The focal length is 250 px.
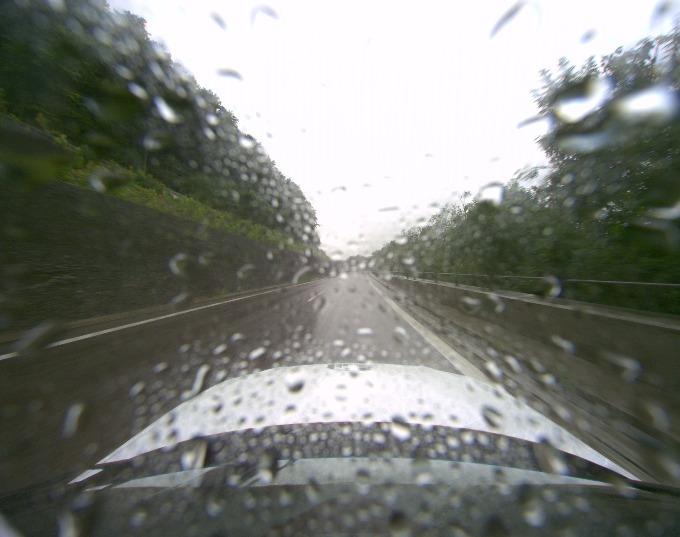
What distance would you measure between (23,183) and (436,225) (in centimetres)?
6596

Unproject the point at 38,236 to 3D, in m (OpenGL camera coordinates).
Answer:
(-8.38, 0.81, -6.97)

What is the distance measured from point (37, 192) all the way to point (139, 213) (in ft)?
11.7

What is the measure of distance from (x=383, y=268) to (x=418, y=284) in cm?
5720

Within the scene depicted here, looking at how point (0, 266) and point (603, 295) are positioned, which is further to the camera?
point (603, 295)

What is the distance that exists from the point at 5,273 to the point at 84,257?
82.6 inches

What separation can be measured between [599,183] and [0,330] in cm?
1616

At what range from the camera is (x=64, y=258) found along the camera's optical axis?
7.40 metres

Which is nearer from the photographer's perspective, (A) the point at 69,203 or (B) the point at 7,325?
(B) the point at 7,325

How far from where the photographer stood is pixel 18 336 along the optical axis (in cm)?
570

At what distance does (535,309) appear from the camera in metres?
4.54

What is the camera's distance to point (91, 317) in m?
7.52

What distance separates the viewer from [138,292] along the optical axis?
31.5 ft

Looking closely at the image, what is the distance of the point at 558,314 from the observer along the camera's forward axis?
4040mm

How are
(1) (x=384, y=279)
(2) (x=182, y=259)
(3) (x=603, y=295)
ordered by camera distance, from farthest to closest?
(1) (x=384, y=279) > (2) (x=182, y=259) > (3) (x=603, y=295)

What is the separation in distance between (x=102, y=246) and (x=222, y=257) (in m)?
8.30

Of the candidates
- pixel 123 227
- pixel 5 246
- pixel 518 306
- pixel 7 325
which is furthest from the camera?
pixel 123 227

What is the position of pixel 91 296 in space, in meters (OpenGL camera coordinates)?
(-7.70, -0.88, -7.72)

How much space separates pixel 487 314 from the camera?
6.18 m

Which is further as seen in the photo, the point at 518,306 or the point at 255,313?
the point at 255,313

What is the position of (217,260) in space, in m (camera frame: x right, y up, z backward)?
(-8.01, 0.39, -16.01)

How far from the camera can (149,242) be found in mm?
11014

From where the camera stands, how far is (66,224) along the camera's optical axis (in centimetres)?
783
